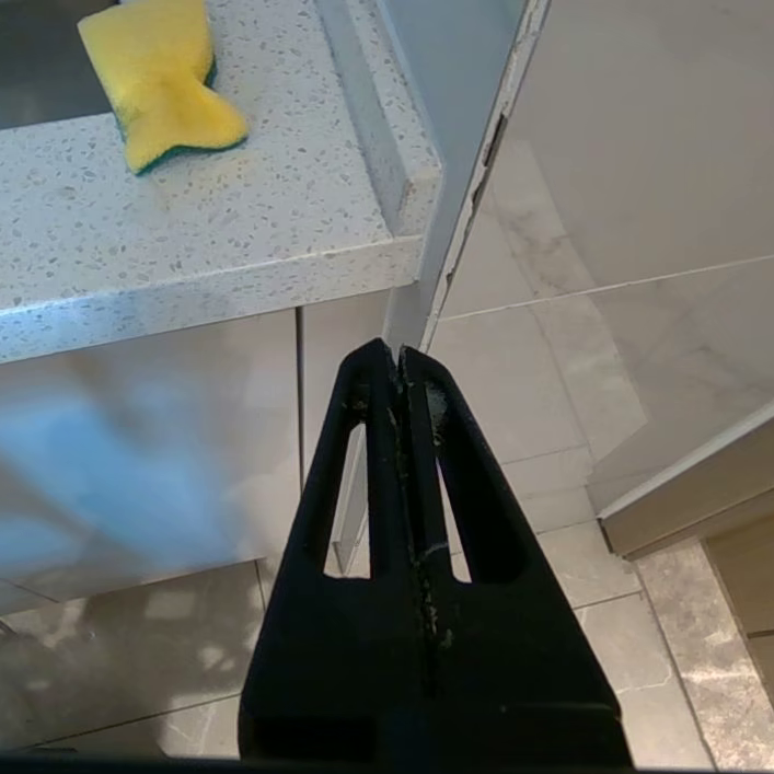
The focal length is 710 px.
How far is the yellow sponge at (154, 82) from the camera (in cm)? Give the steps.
Actual size ≈ 5.0 cm
Edge pixels: (108, 98), (213, 62)
Apparent size = √((213 − 108)² + (98 − 62)²) = 111 px
Distance = focal length × actual size ÷ apparent size = 710 × 5.0 ÷ 111 = 32.0 cm
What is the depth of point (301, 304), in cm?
32.7
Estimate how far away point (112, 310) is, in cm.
29.9
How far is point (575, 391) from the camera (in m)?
0.494
